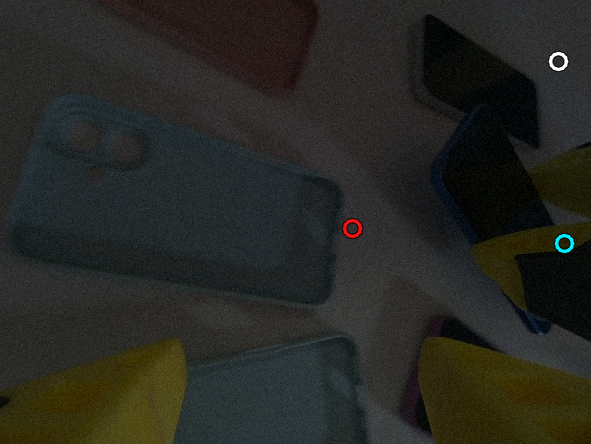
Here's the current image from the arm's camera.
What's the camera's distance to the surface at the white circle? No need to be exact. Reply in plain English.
From the viewpoint of this photo, the surface at the white circle is 14 inches away.

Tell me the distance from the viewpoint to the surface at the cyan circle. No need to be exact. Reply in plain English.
The surface at the cyan circle has a depth from the camera of 7 inches.

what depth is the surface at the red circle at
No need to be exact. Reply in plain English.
The picture puts the surface at the red circle at a depth of 9 inches.

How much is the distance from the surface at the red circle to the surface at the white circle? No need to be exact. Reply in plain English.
The direct distance between the surface at the red circle and the surface at the white circle works out to 13 inches.

